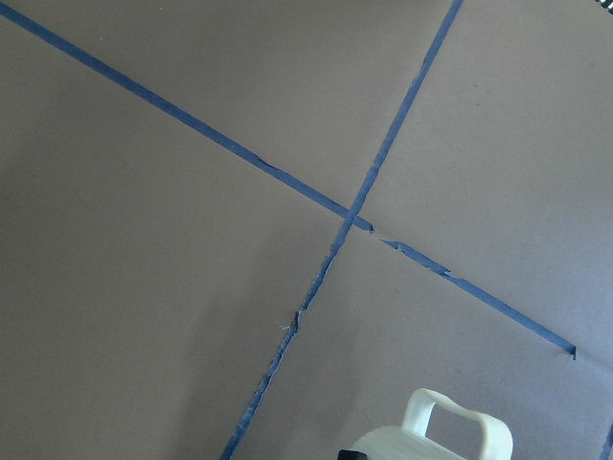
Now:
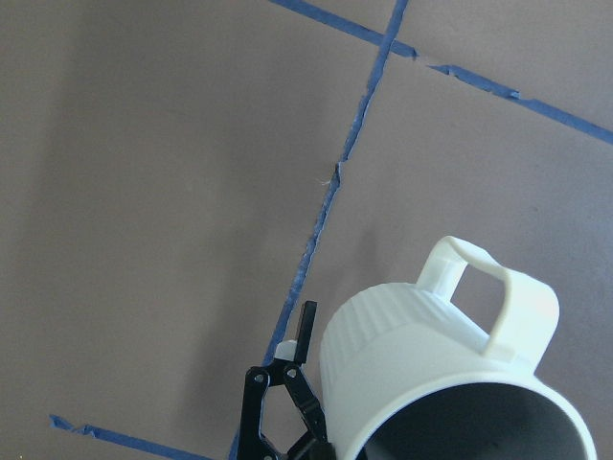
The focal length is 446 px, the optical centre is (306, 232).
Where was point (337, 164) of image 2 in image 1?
[297, 312]
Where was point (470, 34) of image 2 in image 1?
[417, 220]
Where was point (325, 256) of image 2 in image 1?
[274, 396]
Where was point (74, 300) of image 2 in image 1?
[18, 417]
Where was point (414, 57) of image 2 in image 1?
[371, 232]
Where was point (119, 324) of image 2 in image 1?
[59, 447]
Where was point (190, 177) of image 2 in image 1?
[162, 308]
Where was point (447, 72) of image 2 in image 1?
[396, 247]
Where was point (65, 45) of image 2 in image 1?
[72, 175]
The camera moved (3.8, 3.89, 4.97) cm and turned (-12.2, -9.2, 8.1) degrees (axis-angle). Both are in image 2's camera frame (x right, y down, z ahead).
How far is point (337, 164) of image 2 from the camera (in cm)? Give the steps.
In image 1: (297, 312)
Lens distortion: small
With the camera's turn undone = (297, 312) rotated by (12.2, 9.2, -8.1) degrees = (373, 212)
Shift in y = 212 - 164 = 48 px
Pixels from centre = 212 - 232 = -20 px
Depth = (focal length · move down - pixels from centre · move ahead) / shift = (446 · 3.89 - (-20) · 4.97) / 48 = (1734.94 - (-99.4)) / 48 = 1834.34 / 48 = 38.2 cm
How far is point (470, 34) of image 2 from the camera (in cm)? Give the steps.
In image 1: (417, 220)
Lens distortion: small
With the camera's turn undone = (417, 220) rotated by (12.2, 9.2, -8.1) degrees = (492, 97)
Shift in y = 97 - 34 = 63 px
Pixels from centre = 97 - 232 = -135 px
Depth = (focal length · move down - pixels from centre · move ahead) / shift = (446 · 3.89 - (-135) · 4.97) / 63 = (1734.94 - (-670.95)) / 63 = 2405.89 / 63 = 38.2 cm
